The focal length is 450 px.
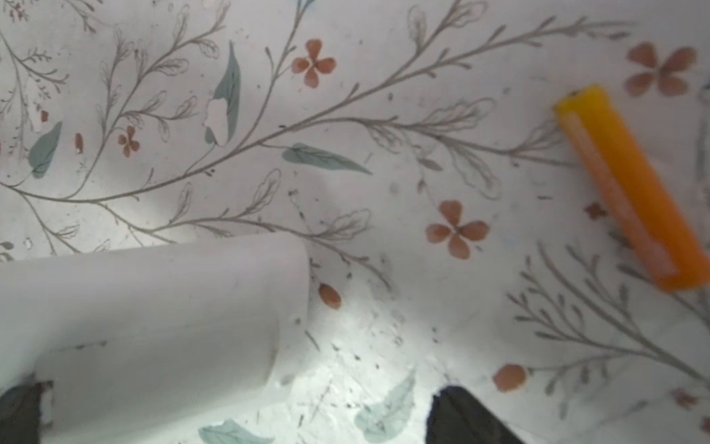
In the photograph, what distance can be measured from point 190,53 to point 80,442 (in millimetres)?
122

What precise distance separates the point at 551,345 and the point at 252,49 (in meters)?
0.116

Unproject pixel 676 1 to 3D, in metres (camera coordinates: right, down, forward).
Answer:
(0.068, -0.046, 0.115)

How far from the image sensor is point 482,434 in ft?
0.298

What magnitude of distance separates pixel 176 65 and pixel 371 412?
5.11 inches

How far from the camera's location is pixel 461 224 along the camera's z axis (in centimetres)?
13.4

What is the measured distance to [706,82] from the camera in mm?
115

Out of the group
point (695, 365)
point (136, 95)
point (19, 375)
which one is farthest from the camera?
point (136, 95)

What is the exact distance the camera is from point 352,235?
0.144 meters

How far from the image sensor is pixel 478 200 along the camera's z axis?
5.19 inches

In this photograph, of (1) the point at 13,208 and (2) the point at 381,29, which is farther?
(1) the point at 13,208

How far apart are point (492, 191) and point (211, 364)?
8.4cm

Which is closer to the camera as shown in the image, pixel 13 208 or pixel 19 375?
pixel 19 375

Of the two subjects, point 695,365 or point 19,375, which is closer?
point 19,375

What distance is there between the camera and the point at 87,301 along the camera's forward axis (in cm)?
9.2

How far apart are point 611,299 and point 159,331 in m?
0.105

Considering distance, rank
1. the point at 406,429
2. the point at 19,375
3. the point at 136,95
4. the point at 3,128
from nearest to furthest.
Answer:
1. the point at 19,375
2. the point at 406,429
3. the point at 136,95
4. the point at 3,128

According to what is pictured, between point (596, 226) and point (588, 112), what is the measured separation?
2.6 cm

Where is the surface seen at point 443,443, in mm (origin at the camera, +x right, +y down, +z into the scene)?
(16, 40, 105)

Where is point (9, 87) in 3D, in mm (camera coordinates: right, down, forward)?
(-181, -65, 197)

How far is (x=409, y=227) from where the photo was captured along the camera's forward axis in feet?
0.453

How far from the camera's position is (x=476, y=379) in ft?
0.450

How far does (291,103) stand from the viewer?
14.6 centimetres
